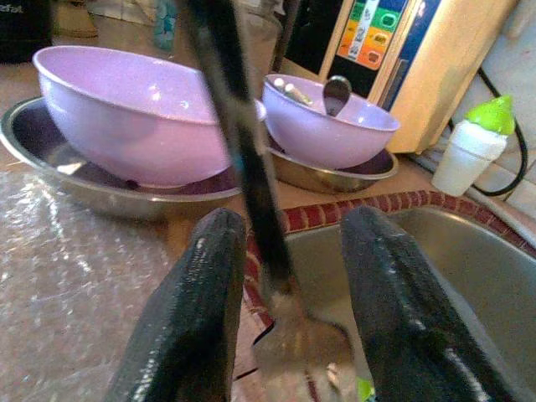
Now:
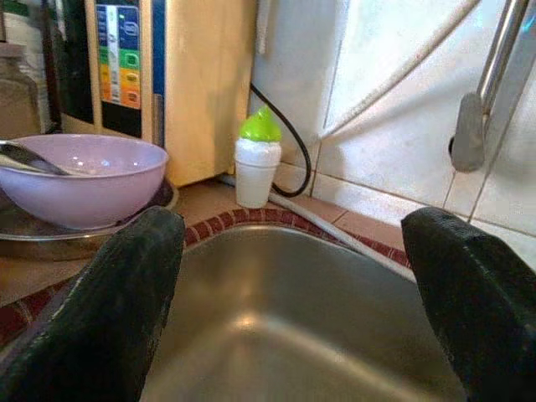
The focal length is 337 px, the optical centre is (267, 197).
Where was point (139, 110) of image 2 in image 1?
[375, 71]
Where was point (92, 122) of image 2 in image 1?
[316, 72]
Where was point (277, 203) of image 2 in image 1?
[474, 197]
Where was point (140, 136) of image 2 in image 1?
[366, 97]
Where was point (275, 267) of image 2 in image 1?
[453, 259]
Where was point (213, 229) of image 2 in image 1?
[412, 203]
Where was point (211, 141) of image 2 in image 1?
[428, 118]
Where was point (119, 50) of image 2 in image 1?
[377, 9]
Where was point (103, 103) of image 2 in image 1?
[336, 57]
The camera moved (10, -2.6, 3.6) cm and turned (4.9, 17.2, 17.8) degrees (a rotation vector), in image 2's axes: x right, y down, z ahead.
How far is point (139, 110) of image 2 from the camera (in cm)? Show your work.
In image 1: (375, 71)
Lens distortion: small
With the camera's turn undone = (375, 71) rotated by (-4.9, -17.2, -17.8) degrees = (234, 96)
Shift in x = 234 - 139 = 95 px
Pixels from centre = 234 - 267 = -33 px
Depth = (focal length * move right - pixels from centre * move ahead) / shift = (337 * 10 - (-33) * 3.6) / 95 = (3370 - (-118.8)) / 95 = 3488.8 / 95 = 36.7 cm
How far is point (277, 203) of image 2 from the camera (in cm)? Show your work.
In image 1: (474, 197)
Lens distortion: small
With the camera's turn undone = (474, 197) rotated by (-4.9, -17.2, -17.8) degrees = (350, 183)
Shift in x = 350 - 277 = 73 px
Pixels from centre = 350 - 267 = 83 px
Depth = (focal length * move right - pixels from centre * move ahead) / shift = (337 * 10 - 83 * 3.6) / 73 = (3370 - 298.8) / 73 = 3071.2 / 73 = 42.1 cm
